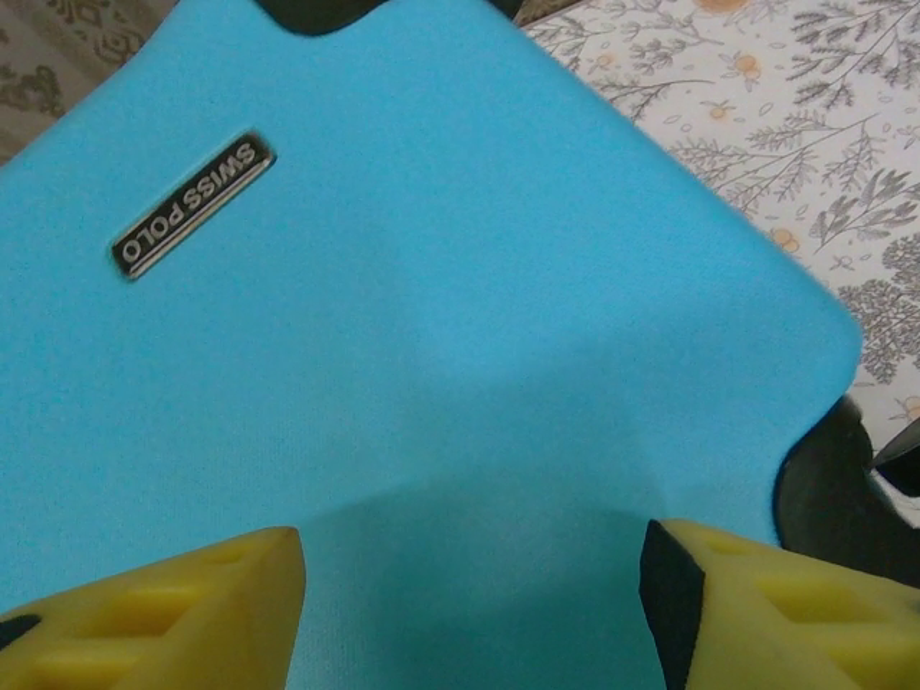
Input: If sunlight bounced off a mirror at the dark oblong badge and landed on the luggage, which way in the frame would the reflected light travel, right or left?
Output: right
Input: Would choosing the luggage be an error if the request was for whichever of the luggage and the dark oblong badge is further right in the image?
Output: no
